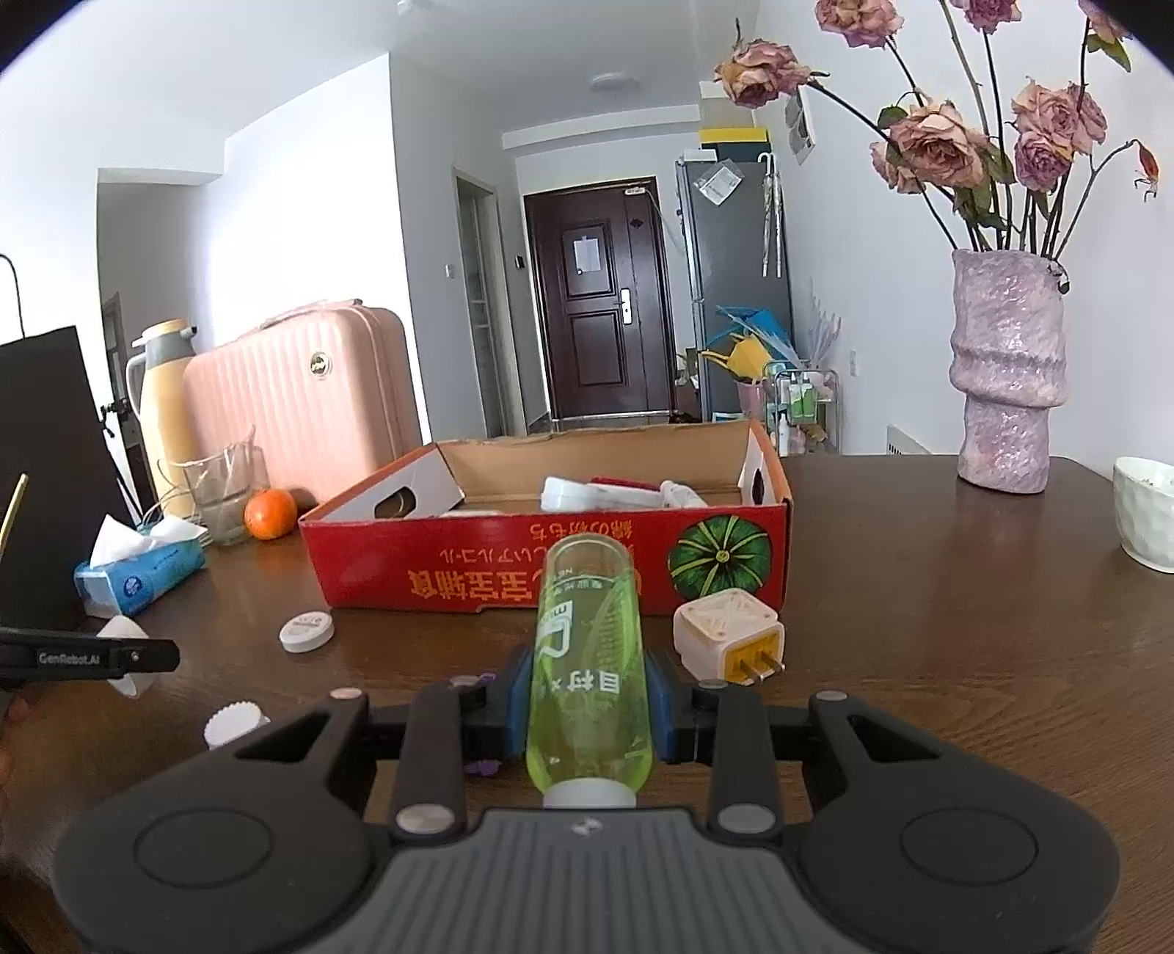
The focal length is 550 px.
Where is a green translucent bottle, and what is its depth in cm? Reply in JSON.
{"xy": [588, 746], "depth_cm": 10.5}
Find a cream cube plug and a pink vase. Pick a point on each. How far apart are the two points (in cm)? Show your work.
Cream cube plug: at (727, 634), depth ~ 24.3 cm
Pink vase: at (1009, 365), depth ~ 38.1 cm
Difference in the image plane ~ 38.6 cm
Depth difference = 38.1 - 24.3 = 13.8 cm
Total distance = sqrt(difference in the image plane**2 + depth difference**2) = sqrt(38.6**2 + 13.8**2) = 41.0 cm
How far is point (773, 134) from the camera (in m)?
2.23
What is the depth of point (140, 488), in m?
2.40
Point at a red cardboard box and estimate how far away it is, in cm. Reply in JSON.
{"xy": [409, 558], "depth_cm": 33.9}
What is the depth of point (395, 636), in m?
0.33
